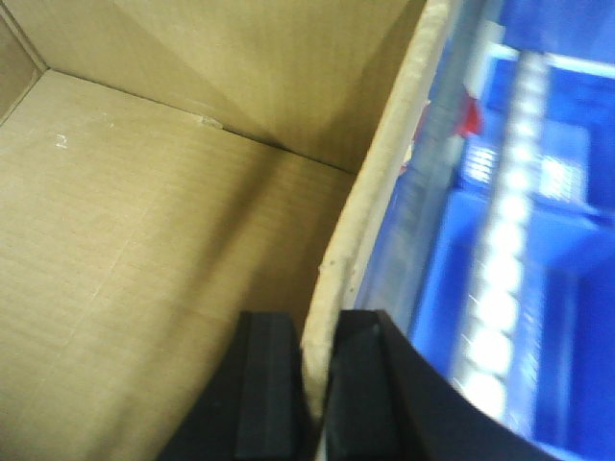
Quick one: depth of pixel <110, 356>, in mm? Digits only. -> 278
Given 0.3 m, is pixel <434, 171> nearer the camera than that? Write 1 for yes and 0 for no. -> 0
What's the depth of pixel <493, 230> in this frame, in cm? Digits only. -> 42.4
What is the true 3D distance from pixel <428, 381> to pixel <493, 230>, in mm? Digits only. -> 372
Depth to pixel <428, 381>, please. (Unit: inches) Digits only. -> 3.2
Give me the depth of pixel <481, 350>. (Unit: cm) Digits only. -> 36.3
